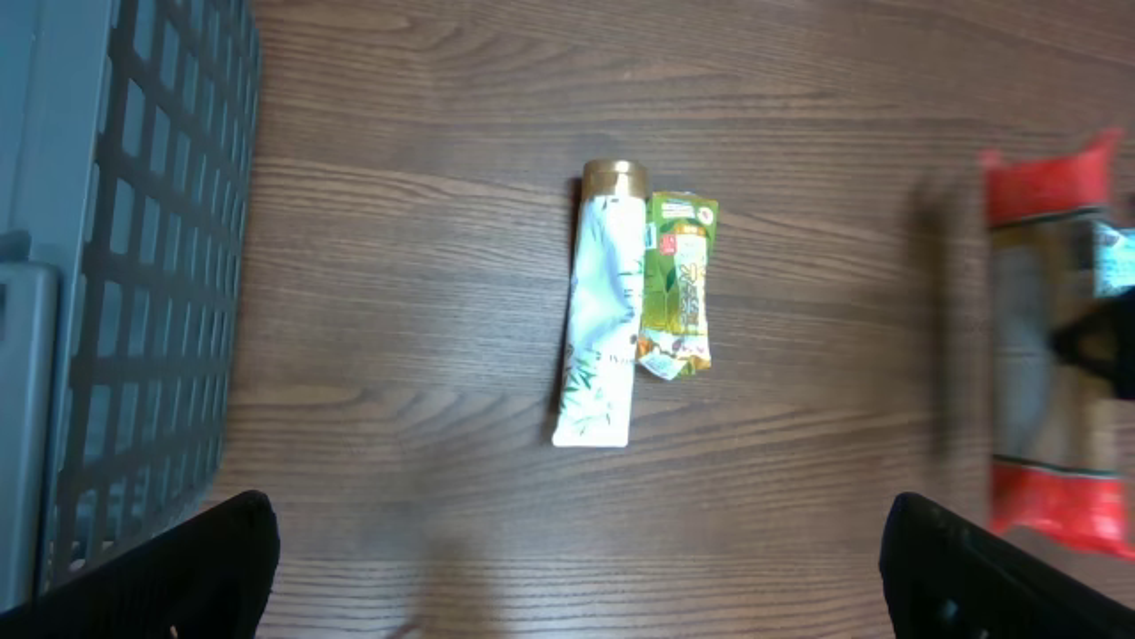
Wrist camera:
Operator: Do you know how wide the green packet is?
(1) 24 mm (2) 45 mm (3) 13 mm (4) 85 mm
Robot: 2
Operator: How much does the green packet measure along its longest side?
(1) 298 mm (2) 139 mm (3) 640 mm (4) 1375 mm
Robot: 2
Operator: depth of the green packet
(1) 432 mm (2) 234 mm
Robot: 1
